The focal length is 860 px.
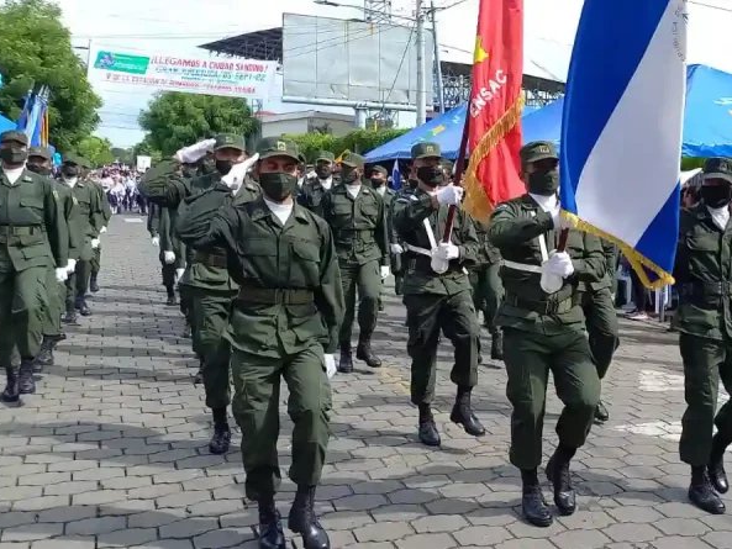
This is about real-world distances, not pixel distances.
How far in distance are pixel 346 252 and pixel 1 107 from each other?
2690 centimetres

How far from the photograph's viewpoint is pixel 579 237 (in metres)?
5.17

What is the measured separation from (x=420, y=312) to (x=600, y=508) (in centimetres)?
191

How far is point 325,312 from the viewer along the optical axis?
15.0 feet

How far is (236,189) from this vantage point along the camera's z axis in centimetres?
580

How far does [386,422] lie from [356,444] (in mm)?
624

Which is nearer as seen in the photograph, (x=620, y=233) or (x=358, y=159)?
(x=620, y=233)

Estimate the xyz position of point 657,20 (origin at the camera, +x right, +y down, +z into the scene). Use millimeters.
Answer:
(1453, -1268, 4232)

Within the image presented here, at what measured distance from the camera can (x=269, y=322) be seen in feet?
14.1

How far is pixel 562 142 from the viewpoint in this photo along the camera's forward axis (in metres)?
4.26

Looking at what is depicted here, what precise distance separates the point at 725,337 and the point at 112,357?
6.36 metres

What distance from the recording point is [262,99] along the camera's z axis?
40503 mm

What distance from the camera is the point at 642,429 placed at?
655 centimetres

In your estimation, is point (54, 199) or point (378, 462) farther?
point (54, 199)

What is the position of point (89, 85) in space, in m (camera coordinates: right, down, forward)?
(-11.48, -7.85, 35.82)

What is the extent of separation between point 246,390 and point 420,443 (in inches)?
85.6

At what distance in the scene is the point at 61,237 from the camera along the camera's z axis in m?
7.22

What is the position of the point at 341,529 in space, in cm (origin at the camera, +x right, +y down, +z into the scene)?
(-13, 135, 453)

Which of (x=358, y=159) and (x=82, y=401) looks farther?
(x=358, y=159)

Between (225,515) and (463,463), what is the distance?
1.68m

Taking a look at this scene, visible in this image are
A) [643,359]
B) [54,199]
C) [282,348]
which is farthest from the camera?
[643,359]

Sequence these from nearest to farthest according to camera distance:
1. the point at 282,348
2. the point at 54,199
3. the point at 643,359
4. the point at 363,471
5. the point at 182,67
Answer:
the point at 282,348, the point at 363,471, the point at 54,199, the point at 643,359, the point at 182,67

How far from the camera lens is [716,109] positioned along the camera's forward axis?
13.0m
